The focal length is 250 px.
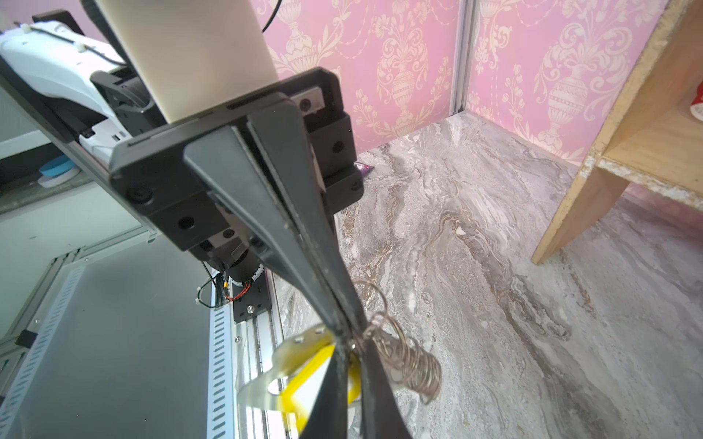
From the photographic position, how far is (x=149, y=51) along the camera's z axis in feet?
0.277

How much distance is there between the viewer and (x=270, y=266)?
0.115m

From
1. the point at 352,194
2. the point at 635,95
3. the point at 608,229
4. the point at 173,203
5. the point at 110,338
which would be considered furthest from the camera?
the point at 110,338

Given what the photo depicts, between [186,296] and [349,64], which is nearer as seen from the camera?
[186,296]

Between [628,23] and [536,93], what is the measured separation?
19.1cm

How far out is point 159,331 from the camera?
0.480m

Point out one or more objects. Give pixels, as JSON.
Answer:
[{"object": "keyring", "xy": [289, 353]}]

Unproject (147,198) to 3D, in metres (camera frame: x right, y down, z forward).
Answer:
(-0.079, -0.005, 0.095)

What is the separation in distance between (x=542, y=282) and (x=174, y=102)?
520 millimetres

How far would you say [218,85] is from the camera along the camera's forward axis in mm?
104

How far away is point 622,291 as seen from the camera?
0.382 meters

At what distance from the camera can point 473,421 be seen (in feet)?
1.033

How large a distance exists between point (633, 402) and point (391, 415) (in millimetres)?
442

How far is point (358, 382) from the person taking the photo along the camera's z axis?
82mm

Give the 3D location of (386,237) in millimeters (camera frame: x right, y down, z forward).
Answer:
(71, 47, 534)

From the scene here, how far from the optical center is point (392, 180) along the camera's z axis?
2.146ft

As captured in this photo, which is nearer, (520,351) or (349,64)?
(520,351)

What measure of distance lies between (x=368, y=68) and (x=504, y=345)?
0.678 metres
